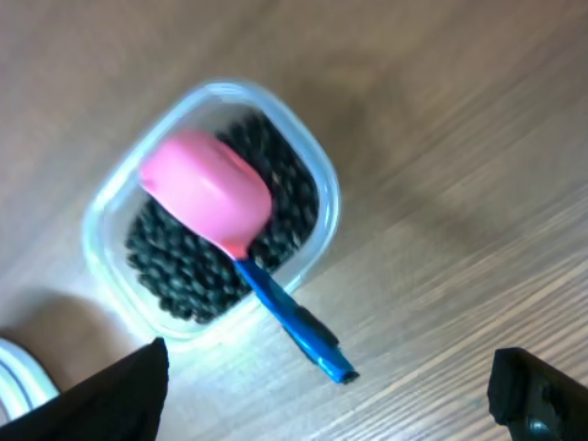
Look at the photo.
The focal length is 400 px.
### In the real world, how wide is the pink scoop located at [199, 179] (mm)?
Maybe 68 millimeters.

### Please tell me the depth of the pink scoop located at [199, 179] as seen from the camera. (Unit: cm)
20.0 centimeters, roughly.

